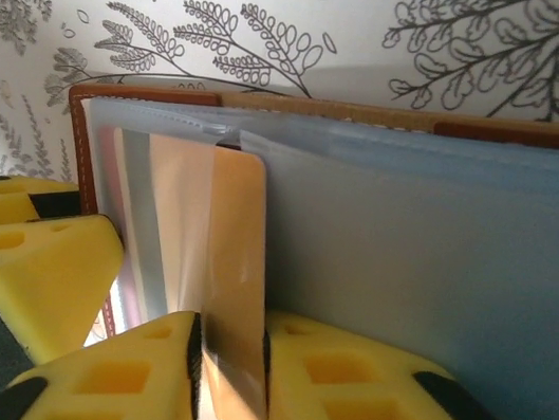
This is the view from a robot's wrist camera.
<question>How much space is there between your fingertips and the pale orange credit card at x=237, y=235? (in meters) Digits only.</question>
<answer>0.029</answer>
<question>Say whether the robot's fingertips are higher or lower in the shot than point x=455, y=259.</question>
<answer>lower</answer>
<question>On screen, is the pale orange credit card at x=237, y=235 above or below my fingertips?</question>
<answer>above</answer>
